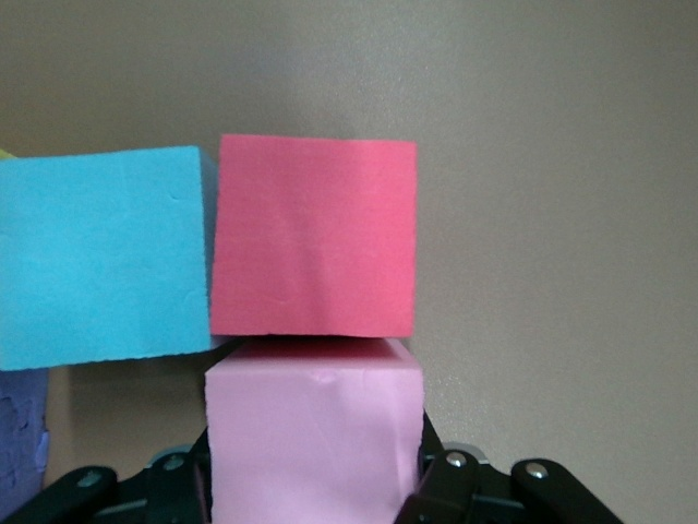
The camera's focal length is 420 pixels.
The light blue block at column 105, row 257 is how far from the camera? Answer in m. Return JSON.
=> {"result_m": 0.118}
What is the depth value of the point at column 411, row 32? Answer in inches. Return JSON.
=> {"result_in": 7.7}
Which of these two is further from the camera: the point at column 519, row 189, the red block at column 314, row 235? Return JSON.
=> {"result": "point at column 519, row 189"}
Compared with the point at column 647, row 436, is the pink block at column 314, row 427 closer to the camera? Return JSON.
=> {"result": true}
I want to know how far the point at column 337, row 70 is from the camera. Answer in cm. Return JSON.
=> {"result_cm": 19.1}
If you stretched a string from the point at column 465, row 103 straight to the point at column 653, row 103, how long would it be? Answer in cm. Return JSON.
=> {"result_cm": 9.4}
